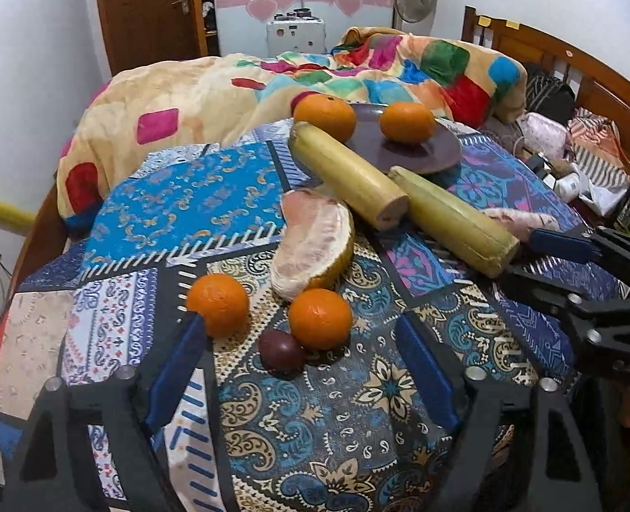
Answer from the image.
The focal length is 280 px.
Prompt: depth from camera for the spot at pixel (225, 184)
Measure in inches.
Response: 10.2 inches

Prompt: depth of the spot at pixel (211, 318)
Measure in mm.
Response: 140 millimetres

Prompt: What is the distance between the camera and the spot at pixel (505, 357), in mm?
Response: 133 millimetres

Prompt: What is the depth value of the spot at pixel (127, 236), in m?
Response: 0.215 metres

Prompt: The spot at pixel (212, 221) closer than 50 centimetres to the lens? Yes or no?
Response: yes

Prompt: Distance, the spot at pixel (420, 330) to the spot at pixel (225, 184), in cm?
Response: 22.5 centimetres

